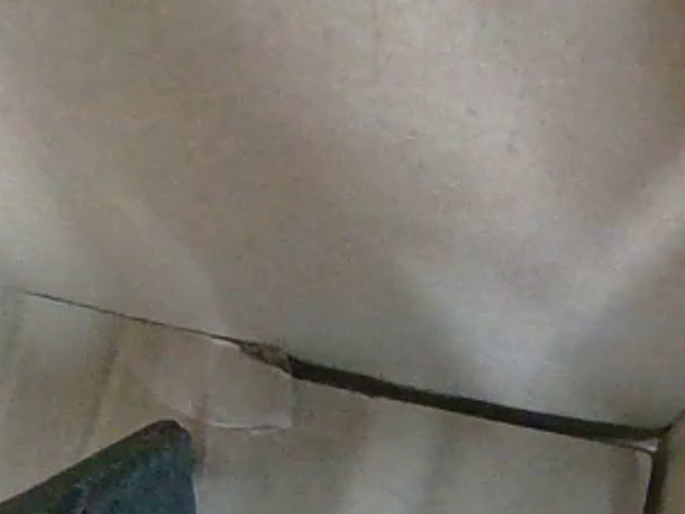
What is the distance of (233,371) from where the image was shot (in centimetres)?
16.7

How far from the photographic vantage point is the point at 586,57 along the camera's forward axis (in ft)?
0.273

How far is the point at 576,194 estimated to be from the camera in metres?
0.101

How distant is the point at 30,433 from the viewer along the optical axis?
0.171m

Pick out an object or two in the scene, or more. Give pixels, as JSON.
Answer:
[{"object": "inner walls", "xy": [435, 64]}]

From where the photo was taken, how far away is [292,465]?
0.166 m

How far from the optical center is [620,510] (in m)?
0.156

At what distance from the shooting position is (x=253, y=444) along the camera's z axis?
0.166m

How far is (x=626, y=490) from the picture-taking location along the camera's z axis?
15.7 cm
